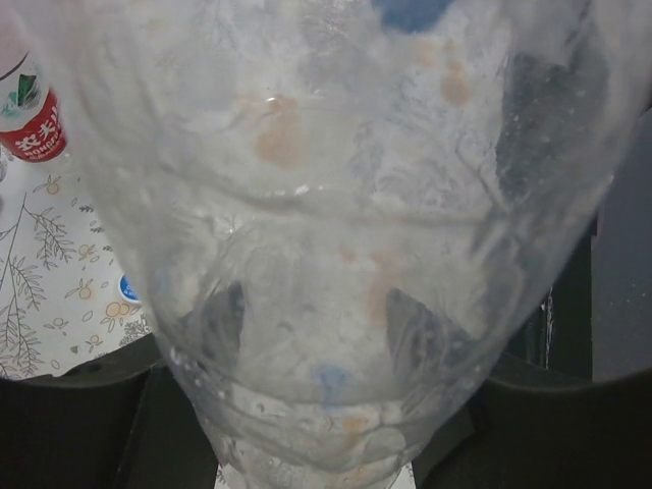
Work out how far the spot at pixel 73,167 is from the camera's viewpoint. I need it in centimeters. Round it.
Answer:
32 cm
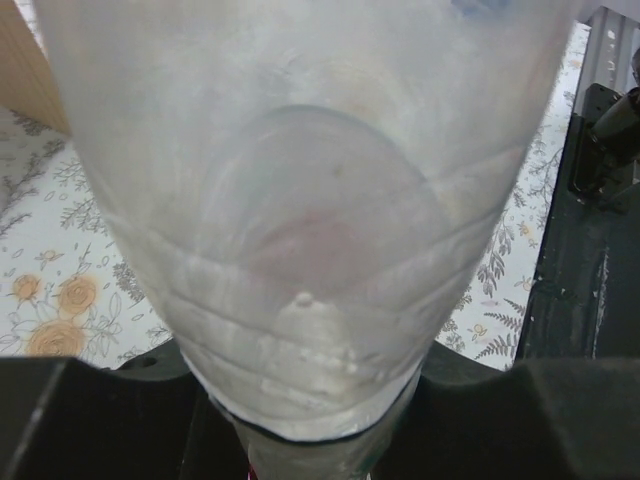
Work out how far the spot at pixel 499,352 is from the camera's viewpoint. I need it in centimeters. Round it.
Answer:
34 cm
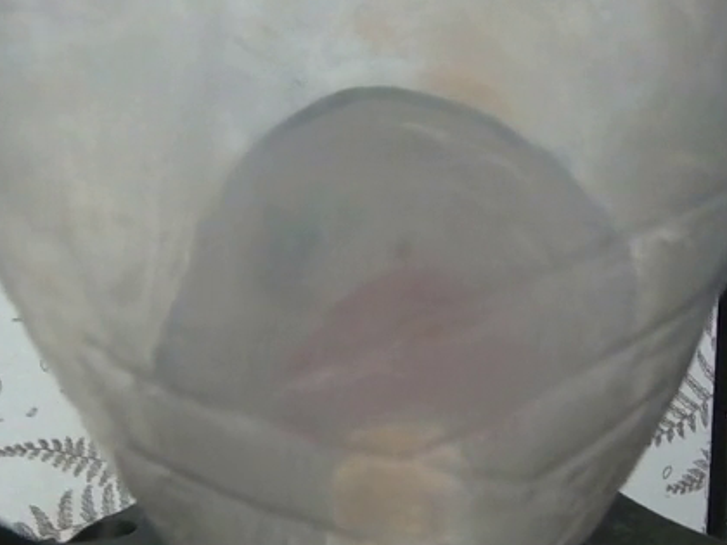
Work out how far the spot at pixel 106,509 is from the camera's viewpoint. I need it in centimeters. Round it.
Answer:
21 cm
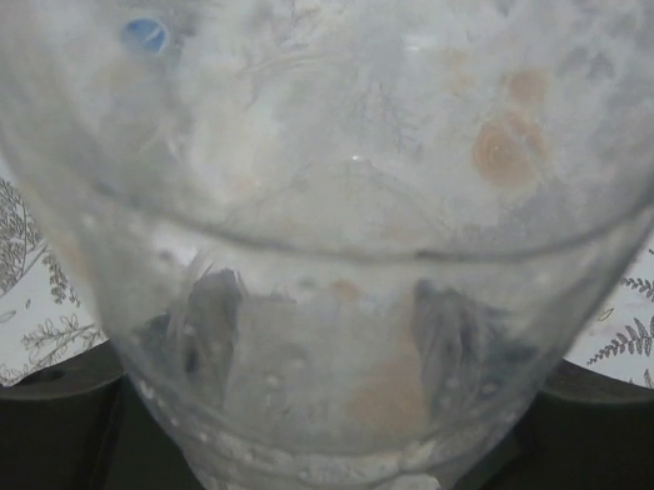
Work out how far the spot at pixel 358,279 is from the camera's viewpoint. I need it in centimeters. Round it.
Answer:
23 cm
